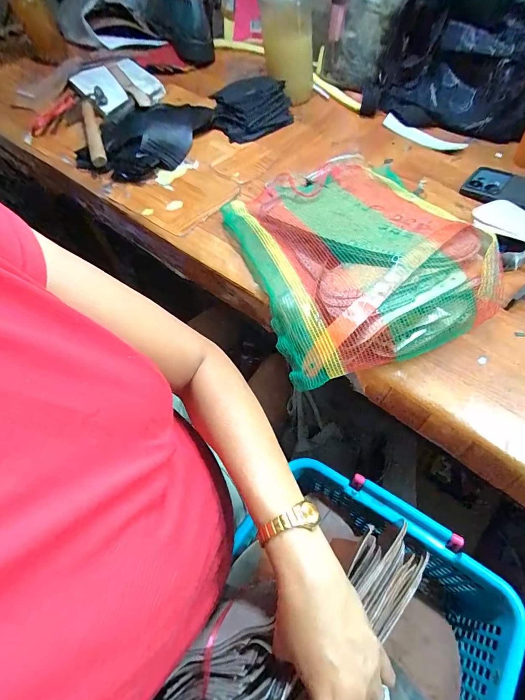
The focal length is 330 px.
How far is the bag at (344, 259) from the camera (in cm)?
44.0
